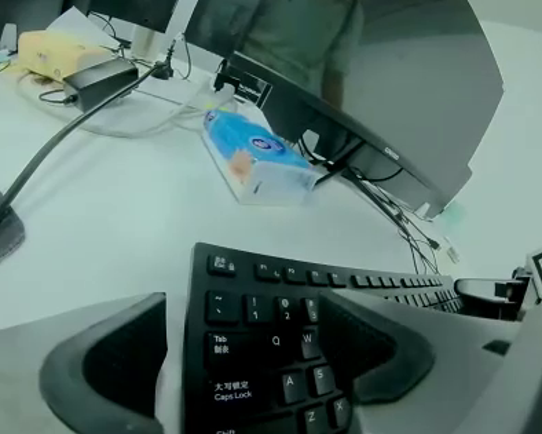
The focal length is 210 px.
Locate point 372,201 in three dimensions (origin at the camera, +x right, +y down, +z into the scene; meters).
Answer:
(0.226, -0.030, 0.447)

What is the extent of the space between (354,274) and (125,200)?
0.597 feet

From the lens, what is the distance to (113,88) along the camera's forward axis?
17.6 cm

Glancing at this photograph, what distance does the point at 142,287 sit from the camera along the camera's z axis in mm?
102

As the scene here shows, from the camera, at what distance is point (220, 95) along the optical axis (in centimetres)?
32.1

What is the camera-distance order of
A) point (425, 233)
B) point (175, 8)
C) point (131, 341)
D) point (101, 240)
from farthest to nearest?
point (425, 233)
point (175, 8)
point (101, 240)
point (131, 341)

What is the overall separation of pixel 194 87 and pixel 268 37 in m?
0.31

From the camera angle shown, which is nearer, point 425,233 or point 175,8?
point 175,8

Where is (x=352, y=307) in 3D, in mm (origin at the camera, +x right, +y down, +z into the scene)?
(38, 42, 92)

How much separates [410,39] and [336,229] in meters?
0.30

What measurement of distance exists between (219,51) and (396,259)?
1.840ft

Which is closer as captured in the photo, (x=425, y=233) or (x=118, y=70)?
(x=118, y=70)

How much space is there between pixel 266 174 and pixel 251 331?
13.1 cm

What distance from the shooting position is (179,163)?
19.5cm

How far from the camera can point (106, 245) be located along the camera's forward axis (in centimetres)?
10.3

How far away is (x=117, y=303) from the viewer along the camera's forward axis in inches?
3.11

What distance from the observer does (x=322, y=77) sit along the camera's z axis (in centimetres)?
22.4

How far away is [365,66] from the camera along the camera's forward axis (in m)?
0.23

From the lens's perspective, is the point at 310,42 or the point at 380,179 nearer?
the point at 310,42

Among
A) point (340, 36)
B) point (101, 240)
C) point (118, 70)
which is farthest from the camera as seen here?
point (340, 36)

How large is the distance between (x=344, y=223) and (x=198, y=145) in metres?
0.23

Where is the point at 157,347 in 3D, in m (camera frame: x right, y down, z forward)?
(-0.055, 0.069, 0.089)

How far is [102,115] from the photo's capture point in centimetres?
17.4
